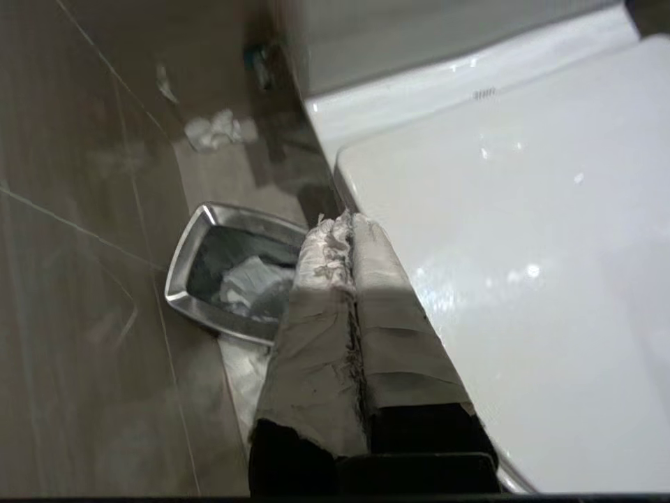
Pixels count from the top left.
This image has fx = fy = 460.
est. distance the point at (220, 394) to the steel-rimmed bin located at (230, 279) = 239 mm.
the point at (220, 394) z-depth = 855 mm.
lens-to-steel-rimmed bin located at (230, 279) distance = 790 mm.
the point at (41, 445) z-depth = 355 mm.
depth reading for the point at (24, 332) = 376 mm.
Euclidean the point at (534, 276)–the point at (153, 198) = 677 mm.
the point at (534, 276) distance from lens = 492 mm.
